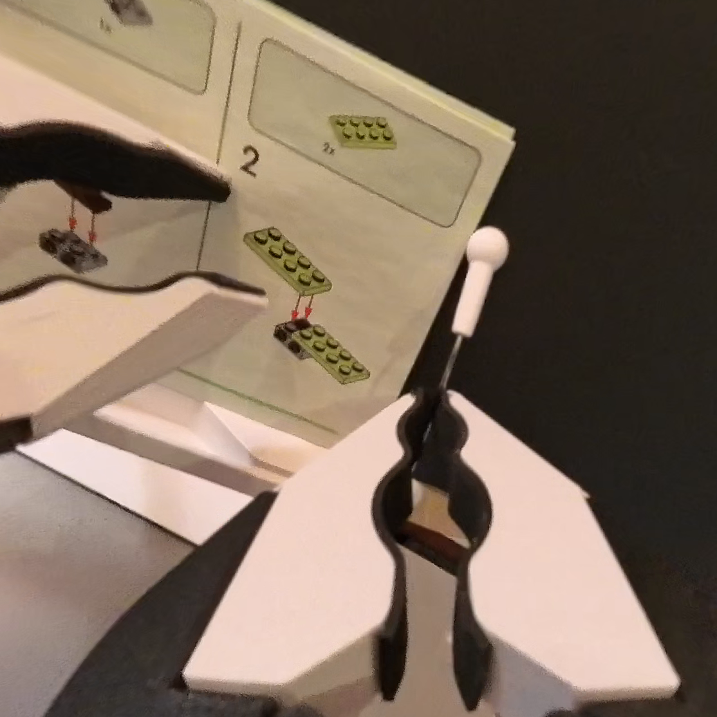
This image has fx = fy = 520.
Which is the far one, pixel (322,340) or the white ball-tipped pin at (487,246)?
pixel (322,340)
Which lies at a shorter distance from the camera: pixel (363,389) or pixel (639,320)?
pixel (639,320)
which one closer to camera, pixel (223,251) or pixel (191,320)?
pixel (191,320)
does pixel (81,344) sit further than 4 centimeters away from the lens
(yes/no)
yes
